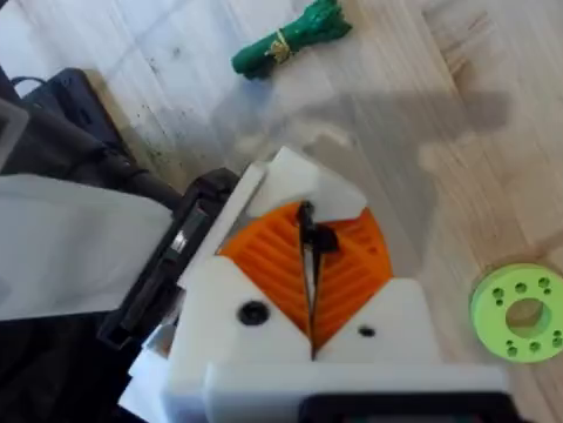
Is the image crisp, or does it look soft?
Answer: It looks rather soft, with fine details slightly blurred.
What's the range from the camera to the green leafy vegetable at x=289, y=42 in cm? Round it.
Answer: ~35 centimetres.
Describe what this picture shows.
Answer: A white gripper with orange ribbed fingers is held over a light wooden surface, with a tied green bundle near the top and a lime-green ring with small holes at the right.
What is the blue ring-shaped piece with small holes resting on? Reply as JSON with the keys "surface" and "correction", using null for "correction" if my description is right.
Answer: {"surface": "a light wooden surface", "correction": "The ring-shaped piece is lime green, not blue."}
